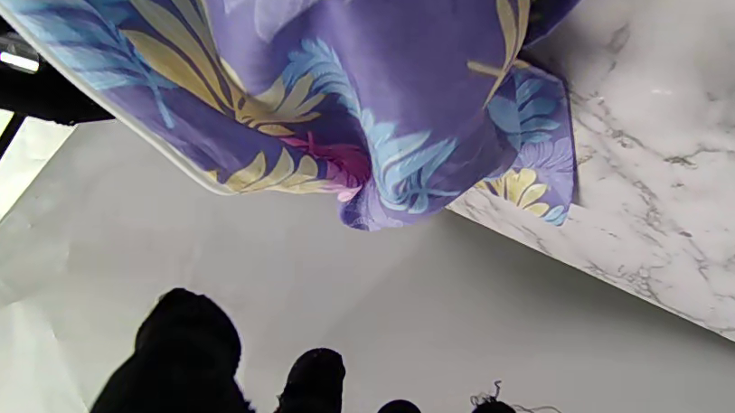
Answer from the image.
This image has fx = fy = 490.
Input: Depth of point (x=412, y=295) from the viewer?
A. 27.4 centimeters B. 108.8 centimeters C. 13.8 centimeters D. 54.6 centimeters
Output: D
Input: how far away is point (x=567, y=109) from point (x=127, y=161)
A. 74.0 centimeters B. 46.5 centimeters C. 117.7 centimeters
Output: A
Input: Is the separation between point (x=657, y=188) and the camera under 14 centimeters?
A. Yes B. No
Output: B
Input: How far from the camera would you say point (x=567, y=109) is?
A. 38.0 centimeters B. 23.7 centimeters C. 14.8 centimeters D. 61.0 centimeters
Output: B
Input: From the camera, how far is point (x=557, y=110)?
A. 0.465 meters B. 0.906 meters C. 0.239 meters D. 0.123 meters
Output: C
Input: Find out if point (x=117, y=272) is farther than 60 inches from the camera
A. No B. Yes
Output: A
